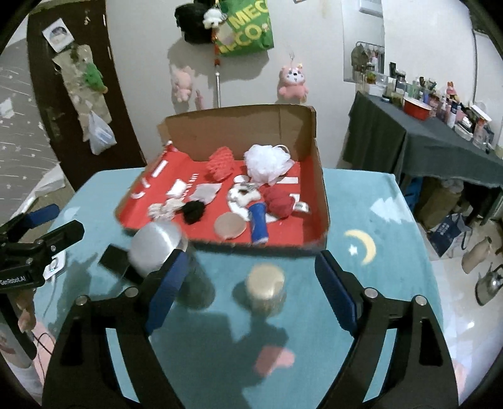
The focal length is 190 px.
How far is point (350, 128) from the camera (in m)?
1.14
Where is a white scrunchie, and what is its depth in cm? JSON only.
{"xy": [165, 209], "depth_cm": 33.5}
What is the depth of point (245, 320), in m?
0.21
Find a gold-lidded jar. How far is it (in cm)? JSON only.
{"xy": [266, 280], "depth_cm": 17.0}
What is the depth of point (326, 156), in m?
1.35
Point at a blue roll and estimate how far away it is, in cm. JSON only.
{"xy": [258, 222], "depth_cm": 29.7}
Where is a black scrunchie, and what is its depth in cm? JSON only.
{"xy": [193, 211], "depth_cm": 31.9}
